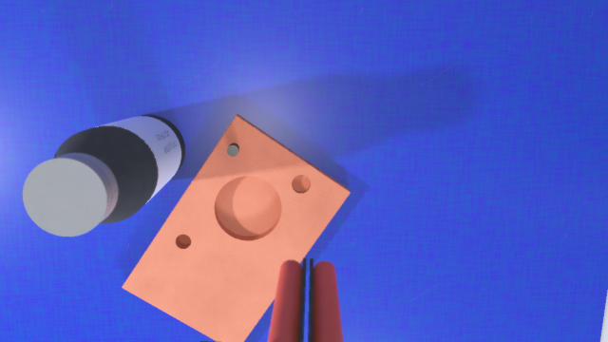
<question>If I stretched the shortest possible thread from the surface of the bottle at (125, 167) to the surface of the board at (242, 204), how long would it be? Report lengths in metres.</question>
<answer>Roughly 0.011 m</answer>
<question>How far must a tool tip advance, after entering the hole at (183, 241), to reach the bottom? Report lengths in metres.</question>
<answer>Roughly 0.010 m</answer>
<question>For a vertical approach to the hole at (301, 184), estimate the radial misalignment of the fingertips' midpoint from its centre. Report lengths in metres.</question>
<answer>Roughly 0.014 m</answer>
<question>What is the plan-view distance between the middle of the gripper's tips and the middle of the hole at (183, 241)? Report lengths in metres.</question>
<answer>Roughly 0.081 m</answer>
